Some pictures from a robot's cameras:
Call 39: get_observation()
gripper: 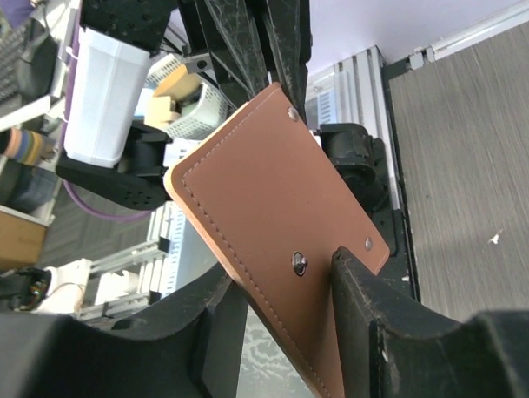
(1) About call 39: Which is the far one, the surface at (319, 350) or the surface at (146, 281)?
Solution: the surface at (146, 281)
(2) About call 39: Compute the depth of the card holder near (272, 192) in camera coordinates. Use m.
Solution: 0.13 m
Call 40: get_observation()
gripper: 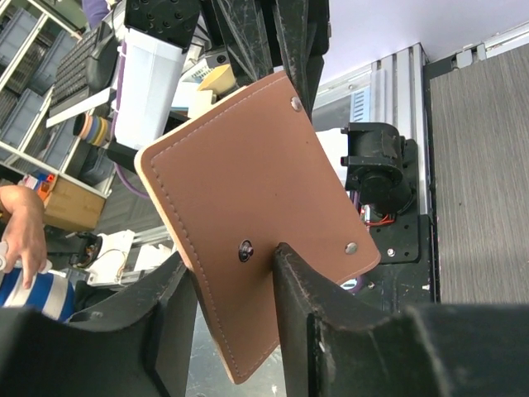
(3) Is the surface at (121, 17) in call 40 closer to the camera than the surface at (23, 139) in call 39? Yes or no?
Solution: yes
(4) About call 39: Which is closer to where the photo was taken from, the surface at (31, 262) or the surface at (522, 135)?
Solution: the surface at (522, 135)
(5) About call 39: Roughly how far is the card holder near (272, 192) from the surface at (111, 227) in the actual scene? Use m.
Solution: 2.84 m
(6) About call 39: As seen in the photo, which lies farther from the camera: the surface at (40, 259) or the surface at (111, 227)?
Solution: the surface at (40, 259)
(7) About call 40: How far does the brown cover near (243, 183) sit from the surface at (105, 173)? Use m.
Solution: 3.98 m
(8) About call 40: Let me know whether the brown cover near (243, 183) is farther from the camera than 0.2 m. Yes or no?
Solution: no
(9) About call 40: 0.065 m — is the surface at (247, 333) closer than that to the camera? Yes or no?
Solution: no
